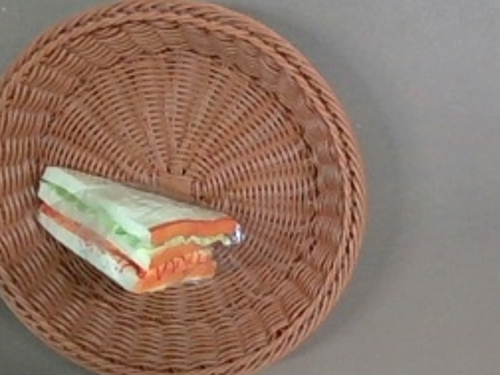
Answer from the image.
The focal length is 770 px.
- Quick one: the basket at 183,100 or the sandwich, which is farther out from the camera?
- The basket
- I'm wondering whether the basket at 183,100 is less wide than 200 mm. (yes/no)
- No
